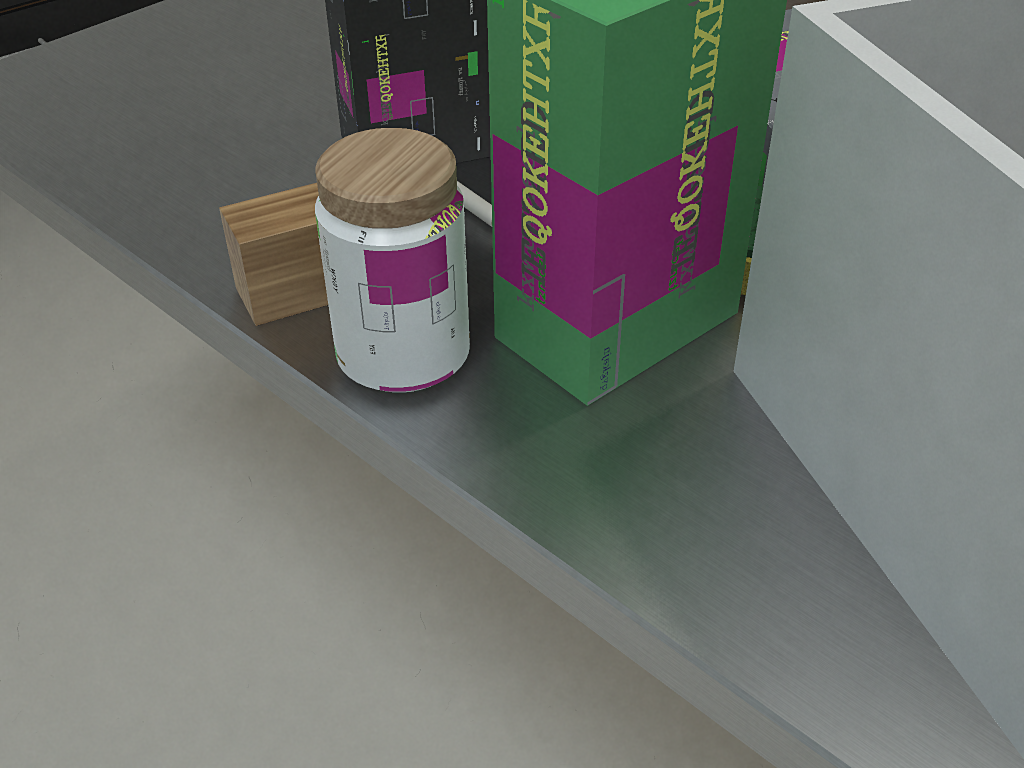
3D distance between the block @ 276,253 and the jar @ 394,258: 0.094 metres
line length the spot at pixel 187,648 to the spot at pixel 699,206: 0.860 metres
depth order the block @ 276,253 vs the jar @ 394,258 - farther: the block
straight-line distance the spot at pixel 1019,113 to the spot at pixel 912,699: 0.235 metres
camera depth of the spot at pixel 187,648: 1.153 metres
